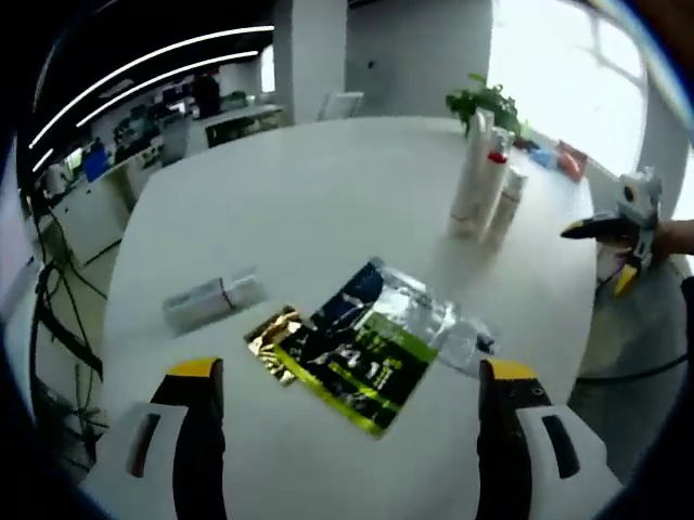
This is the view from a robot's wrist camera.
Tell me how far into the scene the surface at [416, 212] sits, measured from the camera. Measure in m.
0.365
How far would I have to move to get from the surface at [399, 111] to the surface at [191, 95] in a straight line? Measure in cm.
352.5
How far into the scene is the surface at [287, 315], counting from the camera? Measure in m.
0.219
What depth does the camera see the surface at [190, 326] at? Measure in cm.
19.9
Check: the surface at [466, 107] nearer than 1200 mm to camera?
yes
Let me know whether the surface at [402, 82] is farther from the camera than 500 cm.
no
